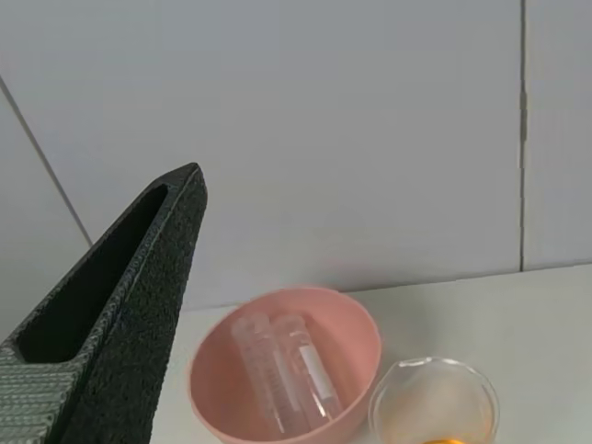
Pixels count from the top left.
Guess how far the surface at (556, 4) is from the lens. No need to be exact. ~41 centimeters
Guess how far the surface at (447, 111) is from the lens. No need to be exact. ~48 centimeters
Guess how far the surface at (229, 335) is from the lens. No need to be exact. ~51 centimeters
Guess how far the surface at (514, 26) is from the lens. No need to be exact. ~43 centimeters
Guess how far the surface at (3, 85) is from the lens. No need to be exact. ~50 centimeters
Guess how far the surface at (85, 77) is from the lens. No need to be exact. ~49 centimeters
